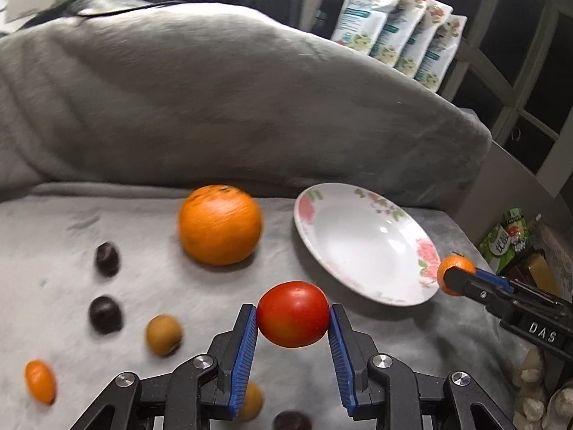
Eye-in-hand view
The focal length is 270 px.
Could a parallel gripper set to 10 centimetres close around the large orange? Reply YES or NO.
YES.
which of the brown longan and the red tomato does the camera see from farther away
The brown longan.
What is the distance between the camera and the large orange? No need to be exact. Don't use digits.
Nineteen centimetres.
Which is the far one, the flowered plate or the dark plum?
The flowered plate.
